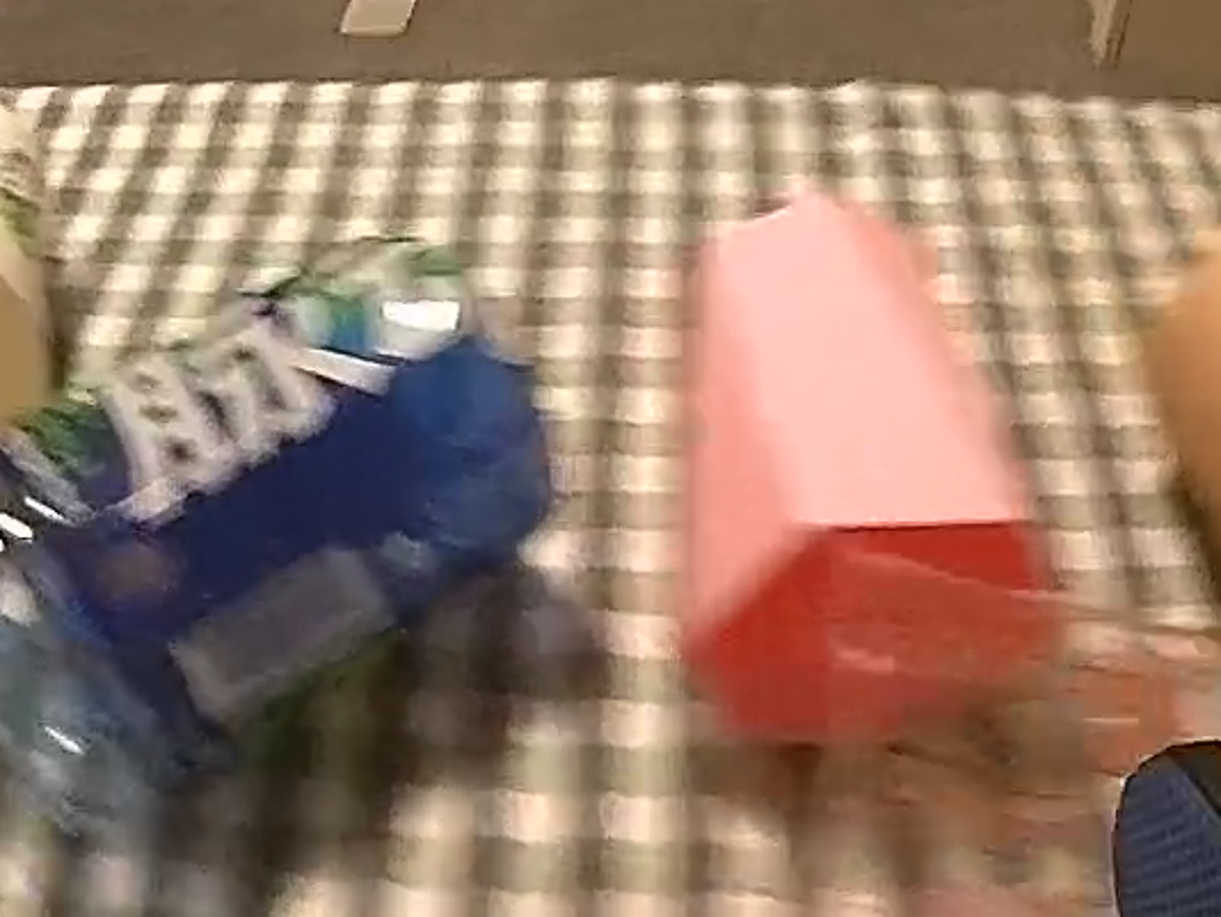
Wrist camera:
1. To place the pink box at 844,469 at the blue plastic bottle, which direction across the image would it travel, left or right?
Left.
2. The pink box at 844,469 wider than 0.03 metres? Return a boolean.
True
